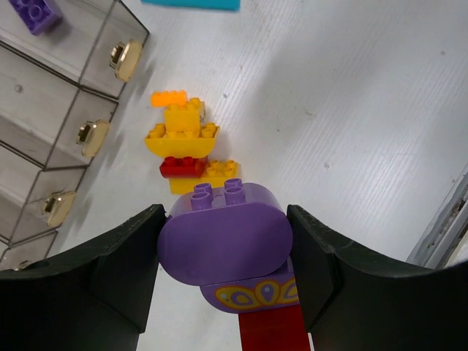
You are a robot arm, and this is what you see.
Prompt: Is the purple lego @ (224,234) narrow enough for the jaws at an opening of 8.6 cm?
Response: Yes.

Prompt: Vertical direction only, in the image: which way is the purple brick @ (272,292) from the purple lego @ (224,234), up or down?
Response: down

